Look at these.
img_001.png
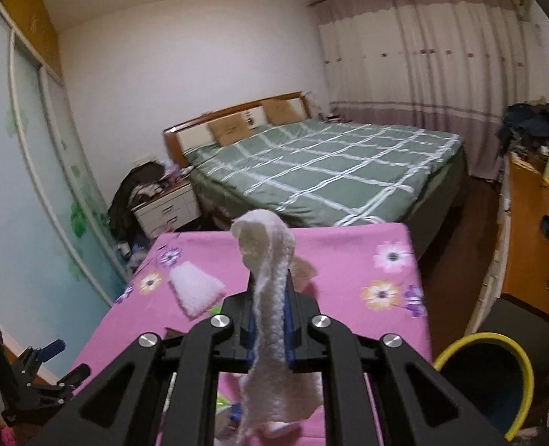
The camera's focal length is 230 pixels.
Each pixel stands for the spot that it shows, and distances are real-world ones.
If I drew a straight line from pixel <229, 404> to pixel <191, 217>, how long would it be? 210 cm.
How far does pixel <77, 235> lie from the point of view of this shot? 98 cm.
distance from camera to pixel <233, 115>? 236 cm.
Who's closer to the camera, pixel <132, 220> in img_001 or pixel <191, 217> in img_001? Pixel <132, 220> in img_001.
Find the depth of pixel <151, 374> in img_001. 5 cm.
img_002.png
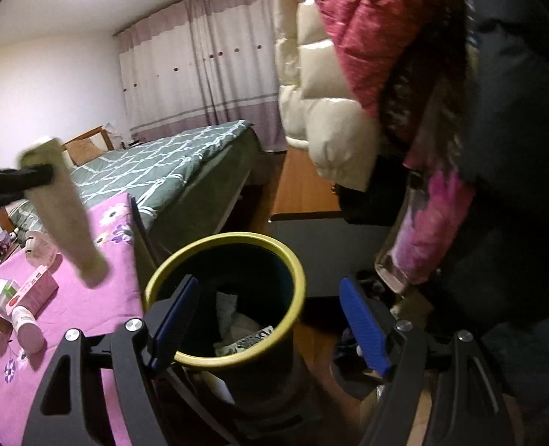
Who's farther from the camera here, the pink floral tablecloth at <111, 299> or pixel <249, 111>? Pixel <249, 111>.
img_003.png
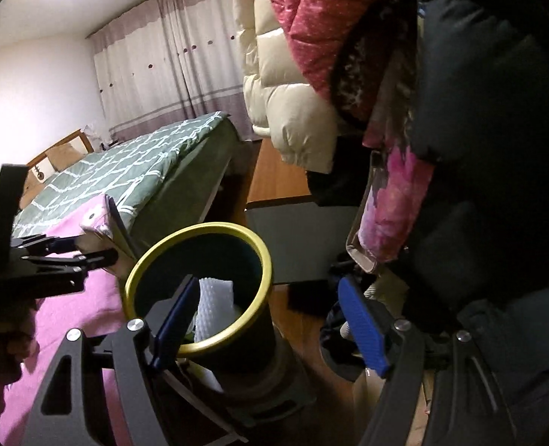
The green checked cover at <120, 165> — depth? 144 cm.
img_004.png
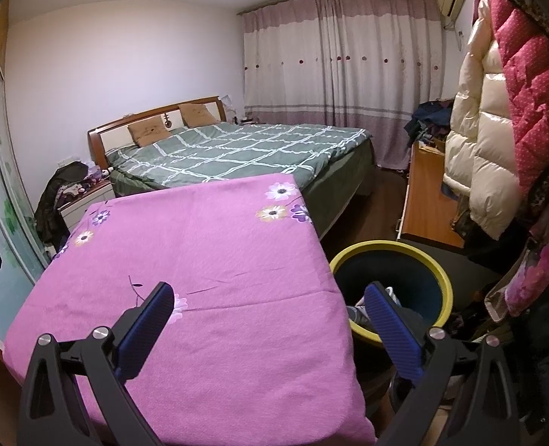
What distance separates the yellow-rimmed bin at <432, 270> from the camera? 36 cm.
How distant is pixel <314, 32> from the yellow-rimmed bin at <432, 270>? 333 cm.
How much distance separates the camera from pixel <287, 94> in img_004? 302 cm.
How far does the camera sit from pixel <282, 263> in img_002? 34 cm.
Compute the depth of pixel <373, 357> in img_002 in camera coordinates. 7 cm.
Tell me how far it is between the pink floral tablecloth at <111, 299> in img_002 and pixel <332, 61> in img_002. 43 cm.
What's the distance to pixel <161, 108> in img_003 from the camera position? 263 cm.
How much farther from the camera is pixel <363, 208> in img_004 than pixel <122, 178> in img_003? 91 cm.
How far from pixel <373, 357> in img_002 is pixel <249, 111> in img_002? 304 cm.
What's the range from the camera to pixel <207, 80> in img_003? 244 cm.
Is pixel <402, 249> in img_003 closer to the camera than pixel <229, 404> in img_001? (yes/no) No.
